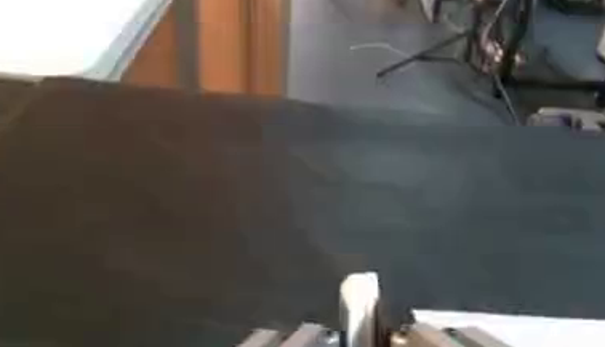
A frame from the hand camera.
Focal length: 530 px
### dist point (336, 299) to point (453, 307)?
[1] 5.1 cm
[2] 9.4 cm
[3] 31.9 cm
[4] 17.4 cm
1

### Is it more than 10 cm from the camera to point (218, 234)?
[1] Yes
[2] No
1

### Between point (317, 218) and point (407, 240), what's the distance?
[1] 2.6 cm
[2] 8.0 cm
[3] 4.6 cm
3

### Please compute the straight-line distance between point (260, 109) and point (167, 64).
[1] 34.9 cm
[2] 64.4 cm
2

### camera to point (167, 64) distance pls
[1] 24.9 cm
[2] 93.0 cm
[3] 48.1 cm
2

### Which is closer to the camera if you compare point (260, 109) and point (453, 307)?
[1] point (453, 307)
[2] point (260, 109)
1

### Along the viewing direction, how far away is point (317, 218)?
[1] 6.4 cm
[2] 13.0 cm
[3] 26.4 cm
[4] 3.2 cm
3

